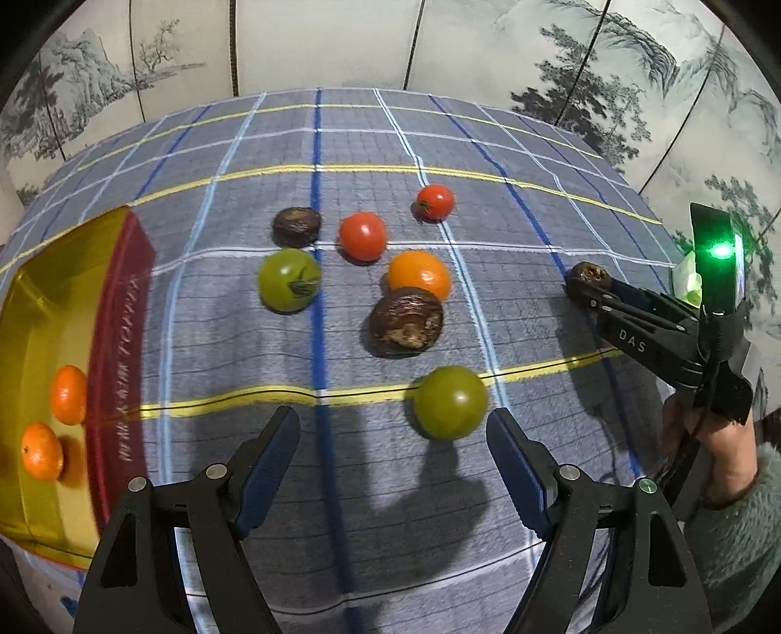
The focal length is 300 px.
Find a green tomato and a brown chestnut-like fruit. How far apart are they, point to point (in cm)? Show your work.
Green tomato: pixel (449, 403), depth ≈ 12.9 cm
Brown chestnut-like fruit: pixel (405, 322), depth ≈ 14.6 cm
Offset in the image plane ≈ 4.1 cm
Depth offset = 14.6 − 12.9 = 1.7 cm
Straight-line distance = √(offset in the image plane² + depth offset²) = √(4.1² + 1.7²) = 4.4 cm
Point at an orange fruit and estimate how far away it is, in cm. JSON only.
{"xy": [420, 273], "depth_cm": 16.5}
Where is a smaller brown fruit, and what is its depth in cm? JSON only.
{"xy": [296, 225], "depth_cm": 18.5}
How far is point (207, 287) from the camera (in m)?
0.172
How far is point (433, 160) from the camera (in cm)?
29.2
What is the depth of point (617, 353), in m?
0.197
